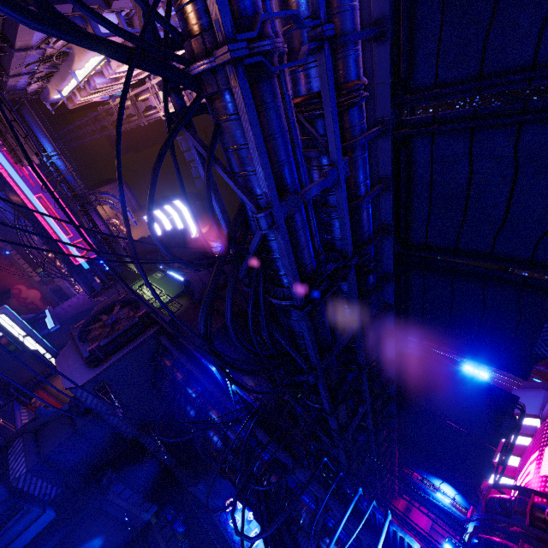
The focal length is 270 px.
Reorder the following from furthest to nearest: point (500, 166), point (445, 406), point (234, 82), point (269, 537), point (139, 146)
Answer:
point (139, 146) > point (445, 406) > point (269, 537) > point (500, 166) > point (234, 82)

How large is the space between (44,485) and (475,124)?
24166mm

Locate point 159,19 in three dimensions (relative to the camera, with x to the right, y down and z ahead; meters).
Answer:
(-1.74, -3.87, 4.16)

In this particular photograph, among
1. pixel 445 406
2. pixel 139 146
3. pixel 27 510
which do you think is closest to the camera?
pixel 445 406

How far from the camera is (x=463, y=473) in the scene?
14.8 metres

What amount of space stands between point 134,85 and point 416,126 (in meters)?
73.0

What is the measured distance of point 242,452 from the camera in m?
7.71

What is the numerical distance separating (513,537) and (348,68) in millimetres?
22101

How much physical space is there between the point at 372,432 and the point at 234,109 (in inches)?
567

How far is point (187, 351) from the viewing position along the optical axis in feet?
42.4

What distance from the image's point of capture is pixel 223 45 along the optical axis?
150 inches

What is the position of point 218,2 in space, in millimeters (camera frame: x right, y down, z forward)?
(-710, -3494, 3521)

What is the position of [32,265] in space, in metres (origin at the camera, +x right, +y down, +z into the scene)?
(-39.83, -1.34, 45.28)

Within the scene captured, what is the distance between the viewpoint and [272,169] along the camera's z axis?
528 centimetres

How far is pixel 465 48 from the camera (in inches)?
227

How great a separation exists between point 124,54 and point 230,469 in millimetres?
13870

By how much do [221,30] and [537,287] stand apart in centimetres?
937

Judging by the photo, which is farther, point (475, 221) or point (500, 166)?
point (475, 221)

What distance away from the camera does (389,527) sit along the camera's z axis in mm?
6152

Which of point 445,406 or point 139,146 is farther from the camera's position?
point 139,146

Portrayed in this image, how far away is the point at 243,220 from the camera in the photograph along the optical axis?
6207 millimetres

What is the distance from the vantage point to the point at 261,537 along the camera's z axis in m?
6.07

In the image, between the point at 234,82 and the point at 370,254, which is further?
the point at 370,254
